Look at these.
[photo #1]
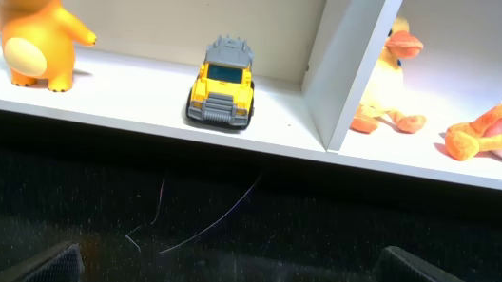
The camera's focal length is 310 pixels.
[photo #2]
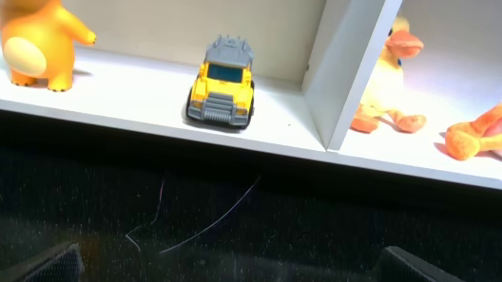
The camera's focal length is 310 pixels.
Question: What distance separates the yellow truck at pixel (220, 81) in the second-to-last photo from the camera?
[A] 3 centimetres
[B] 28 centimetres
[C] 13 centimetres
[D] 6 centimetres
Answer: B

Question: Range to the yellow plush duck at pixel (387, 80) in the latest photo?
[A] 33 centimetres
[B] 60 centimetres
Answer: A

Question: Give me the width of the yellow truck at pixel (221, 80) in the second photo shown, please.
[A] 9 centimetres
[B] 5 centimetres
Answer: B

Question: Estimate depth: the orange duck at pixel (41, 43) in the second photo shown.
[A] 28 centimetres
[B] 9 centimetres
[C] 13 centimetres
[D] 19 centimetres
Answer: A

